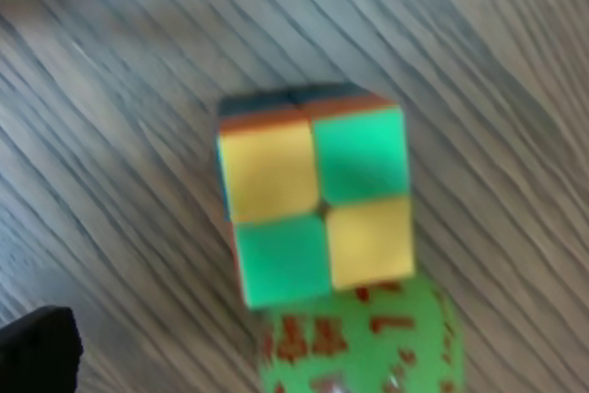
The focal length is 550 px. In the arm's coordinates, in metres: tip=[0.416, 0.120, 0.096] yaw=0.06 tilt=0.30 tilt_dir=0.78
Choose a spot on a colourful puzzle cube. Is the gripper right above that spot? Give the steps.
Colourful puzzle cube: pixel (310, 139)
Where the gripper would land: (284, 223)
Offset right in the image ≈ 0.007 m
Offset up in the image ≈ 0.023 m
Image right, in the arm's axes = (cos(yaw), sin(yaw)) = (cos(0.06), sin(0.06)) = (0.998, 0.060)
Image up, in the arm's axes = (-sin(yaw), cos(yaw)) = (-0.060, 0.998)
Move = offset right · image right + offset up · image up = 0.007 · (0.998, 0.060) + 0.023 · (-0.060, 0.998) = (0.006, 0.023) m
Goal = tip + move = (0.416, 0.120) + (0.006, 0.023) = (0.422, 0.143) m
Distance to move = √(0.006² + 0.023²) = 0.024 m
Lined up (within 0.02 m)? 0.024 ≥ 0.02, so no
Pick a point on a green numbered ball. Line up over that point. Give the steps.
Green numbered ball: pixel (363, 346)
Where the gripper would land: (284, 223)
Offset right in the image ≈ 0.019 m
Offset up in the image ≈ -0.033 m
Image right, in the arm's axes = (cos(yaw), sin(yaw)) = (cos(0.06), sin(0.06)) = (0.998, 0.060)
Image up, in the arm's axes = (-sin(yaw), cos(yaw)) = (-0.060, 0.998)
Move = offset right · image right + offset up · image up = 0.019 · (0.998, 0.060) + (-0.033) · (-0.060, 0.998) = (0.021, -0.032) m
Goal = tip + move = (0.416, 0.120) + (0.021, -0.032) = (0.437, 0.088) m
Distance to move = √(0.021² + (-0.032)²) = 0.038 m
Already lined up (within 0.02 m)? 0.038 ≥ 0.02, so no
